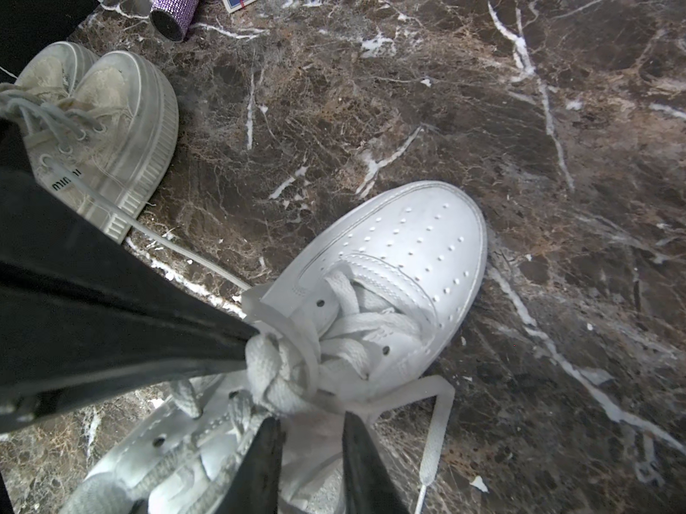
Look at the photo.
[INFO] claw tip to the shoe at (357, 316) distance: 4.6 centimetres
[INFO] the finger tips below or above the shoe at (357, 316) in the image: below
